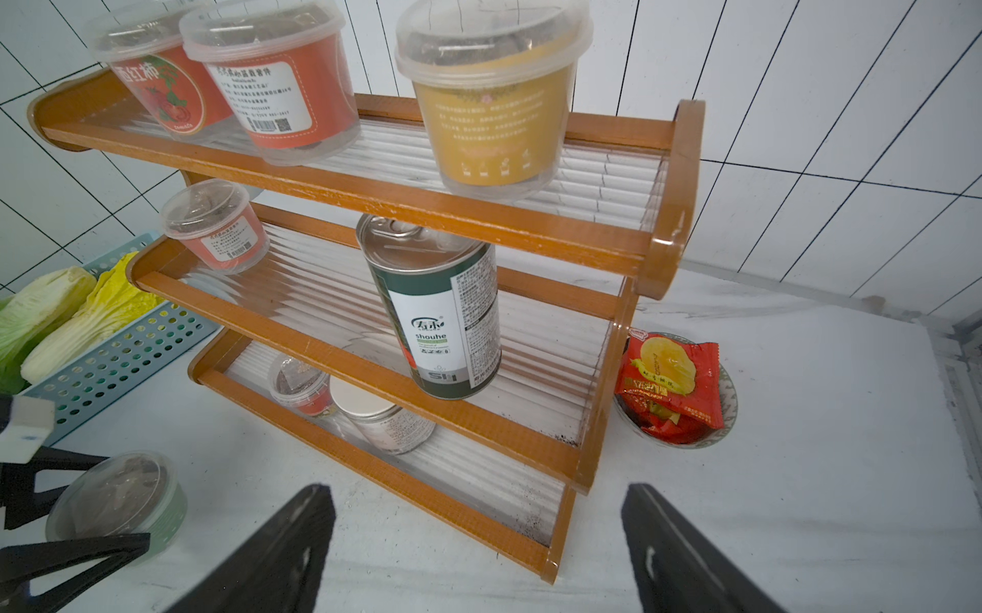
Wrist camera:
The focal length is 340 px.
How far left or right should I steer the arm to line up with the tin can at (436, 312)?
24 millimeters to the left

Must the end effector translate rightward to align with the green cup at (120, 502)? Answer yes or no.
no

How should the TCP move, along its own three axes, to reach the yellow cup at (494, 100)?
5 millimeters to the right, then 95 millimeters up, then 86 millimeters forward

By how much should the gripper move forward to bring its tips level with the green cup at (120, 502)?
about 119 millimeters

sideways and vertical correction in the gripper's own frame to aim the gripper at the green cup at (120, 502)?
295 millimeters to the left, then 173 millimeters down

